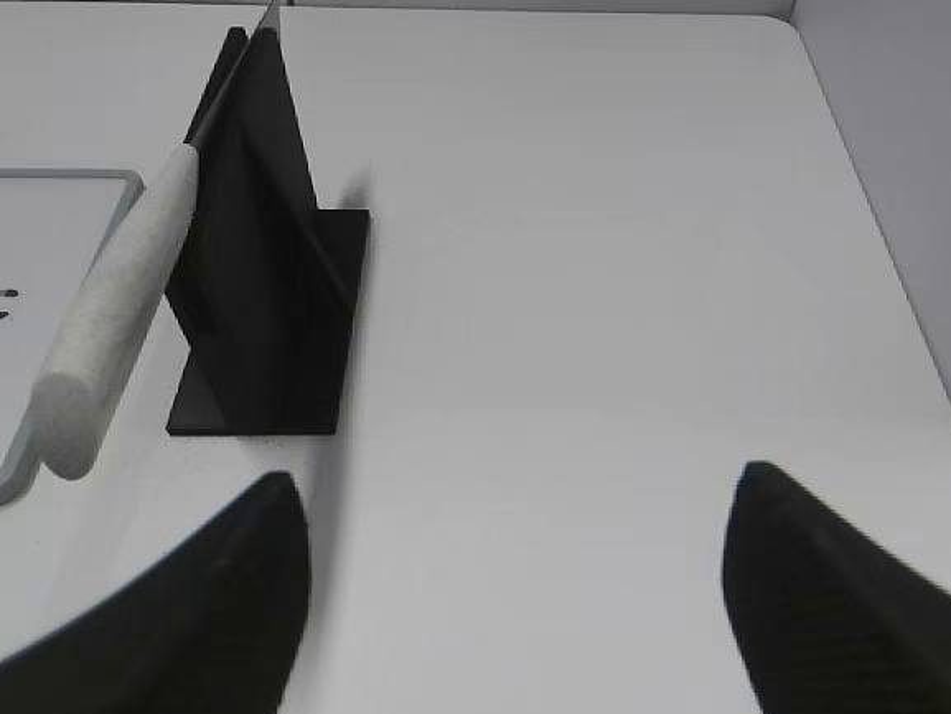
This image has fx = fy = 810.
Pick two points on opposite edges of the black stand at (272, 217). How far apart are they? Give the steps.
Physical size ~ 16.9 cm
Edges: (243, 434), (289, 96)
Size in pixels = sqrt((289 - 243)**2 + (434 - 96)**2) = 341 px
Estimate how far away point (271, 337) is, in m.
0.372
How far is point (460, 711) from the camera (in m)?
0.307
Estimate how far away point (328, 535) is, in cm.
34.9
